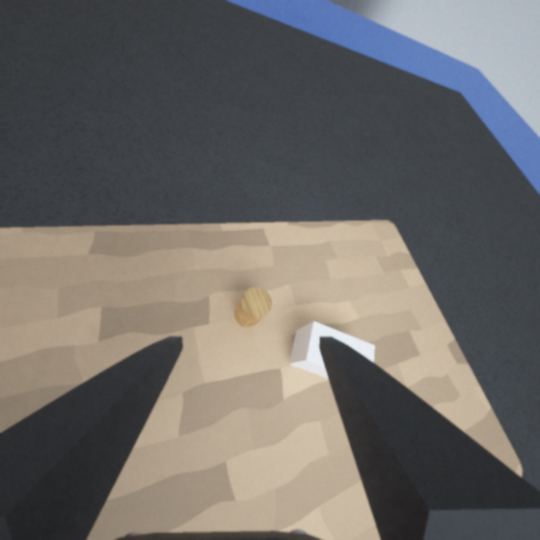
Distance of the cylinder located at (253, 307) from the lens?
Looks like 219 millimeters.

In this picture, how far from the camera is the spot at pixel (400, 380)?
Depth: 281 millimeters.

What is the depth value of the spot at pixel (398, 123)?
Somewhere near 600 millimeters.

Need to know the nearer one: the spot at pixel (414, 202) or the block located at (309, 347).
Closer: the block located at (309, 347)

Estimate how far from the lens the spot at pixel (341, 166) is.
That's 441 millimeters.

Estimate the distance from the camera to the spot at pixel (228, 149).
Looks like 367 millimeters.

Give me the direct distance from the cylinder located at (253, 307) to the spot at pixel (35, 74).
Looks like 443 millimeters.

